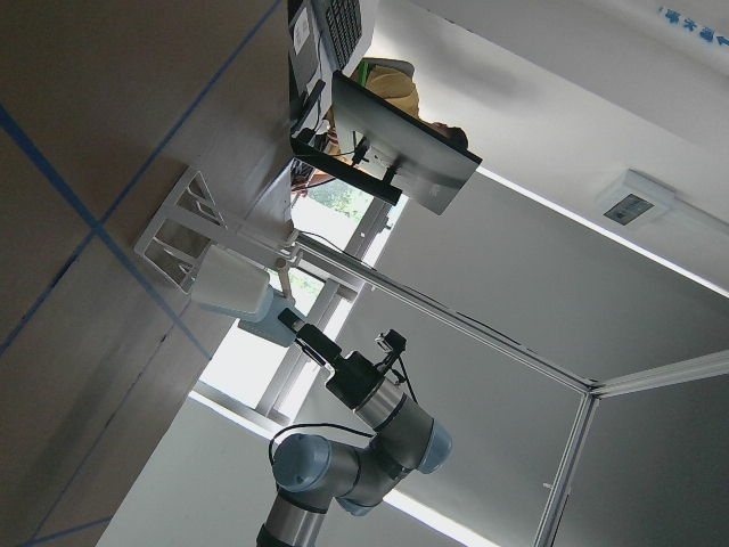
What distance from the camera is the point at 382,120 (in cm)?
101.5

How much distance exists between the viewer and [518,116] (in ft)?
8.13

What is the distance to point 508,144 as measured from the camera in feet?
8.83

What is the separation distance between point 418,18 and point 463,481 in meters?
2.05

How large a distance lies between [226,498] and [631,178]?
7.528 feet

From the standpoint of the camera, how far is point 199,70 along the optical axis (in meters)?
0.59

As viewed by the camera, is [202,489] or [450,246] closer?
[202,489]

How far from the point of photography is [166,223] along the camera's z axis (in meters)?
0.71

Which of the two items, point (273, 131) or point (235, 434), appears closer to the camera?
point (273, 131)

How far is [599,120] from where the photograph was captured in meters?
2.26

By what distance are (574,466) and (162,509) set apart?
1740mm

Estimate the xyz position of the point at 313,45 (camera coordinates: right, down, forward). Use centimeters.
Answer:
(-9.7, -44.0, 100.6)

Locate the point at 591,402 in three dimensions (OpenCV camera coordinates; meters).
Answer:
(0.582, 0.324, 1.361)

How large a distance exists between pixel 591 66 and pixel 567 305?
117.3 cm

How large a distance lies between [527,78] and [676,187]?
33.67 inches

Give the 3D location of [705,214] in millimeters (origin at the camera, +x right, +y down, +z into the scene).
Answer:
(1587, -288, 2462)

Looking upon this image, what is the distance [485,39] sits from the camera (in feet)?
7.12

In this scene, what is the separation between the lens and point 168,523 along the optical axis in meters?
2.22

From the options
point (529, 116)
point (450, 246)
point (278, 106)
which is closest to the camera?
point (278, 106)

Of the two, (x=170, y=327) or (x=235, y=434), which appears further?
(x=235, y=434)

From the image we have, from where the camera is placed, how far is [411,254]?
9.067ft

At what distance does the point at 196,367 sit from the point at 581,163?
6.889 ft

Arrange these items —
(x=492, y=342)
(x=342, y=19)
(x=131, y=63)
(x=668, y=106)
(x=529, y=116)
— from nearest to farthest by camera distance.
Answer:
(x=131, y=63), (x=342, y=19), (x=492, y=342), (x=668, y=106), (x=529, y=116)
